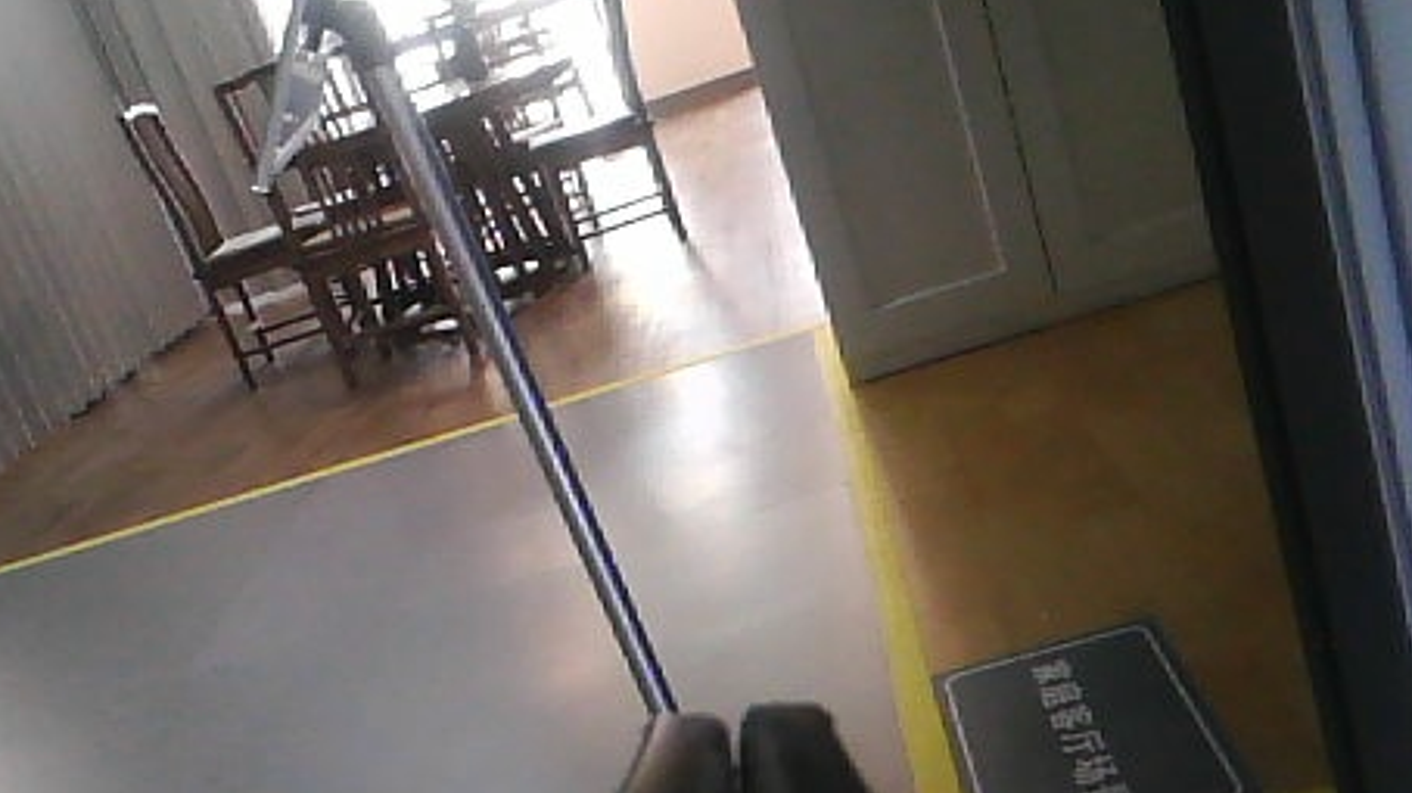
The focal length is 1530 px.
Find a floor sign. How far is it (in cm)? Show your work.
Pixel: (1090, 738)
Edge pixels: (963, 774), (1203, 709)
Size in the image = √((1203 - 963)² + (774 - 709)²) = 249 px
True size ≈ 29.8 cm
Depth = focal length · true size / size in the image = 1530 · 29.8 / 249 = 183.1 cm
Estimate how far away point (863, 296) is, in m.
3.487
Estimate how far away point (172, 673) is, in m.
3.134
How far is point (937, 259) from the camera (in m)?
3.450
